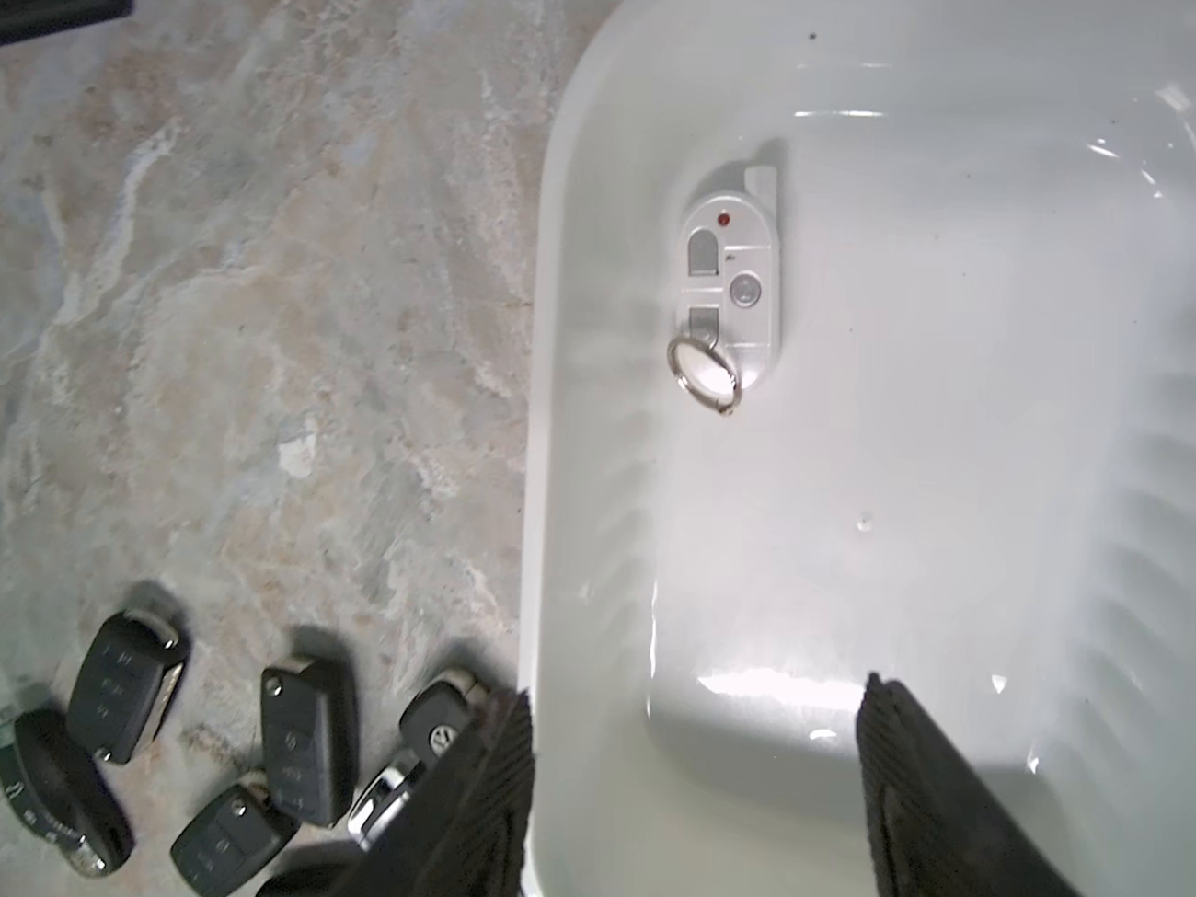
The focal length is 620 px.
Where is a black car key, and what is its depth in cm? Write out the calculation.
Location: (133, 663)
Opposite edges: (95, 756), (153, 615)
Span in the image = sqrt((153 - 95)^2 + (756 - 615)^2) = 152 px
True span: about 5.7 cm
Depth = focal length * true span / span in the image = 620 * 5.7 / 152 = 23.2 cm
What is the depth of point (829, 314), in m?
0.181
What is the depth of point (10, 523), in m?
0.248
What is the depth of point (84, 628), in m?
0.249
